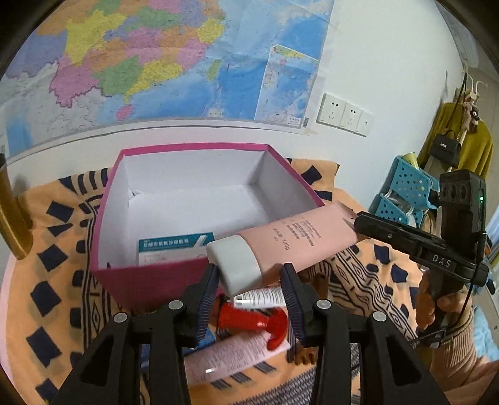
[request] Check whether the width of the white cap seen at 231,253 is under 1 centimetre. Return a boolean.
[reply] false
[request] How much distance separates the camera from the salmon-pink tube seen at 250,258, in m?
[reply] 0.119 metres, roughly.
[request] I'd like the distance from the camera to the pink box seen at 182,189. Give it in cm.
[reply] Roughly 37.5 centimetres.
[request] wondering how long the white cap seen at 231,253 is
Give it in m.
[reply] I'd say 0.037 metres.
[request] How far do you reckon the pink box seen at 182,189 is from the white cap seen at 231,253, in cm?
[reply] Around 29.8 centimetres.
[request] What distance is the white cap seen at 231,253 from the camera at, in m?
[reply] About 0.119 metres.
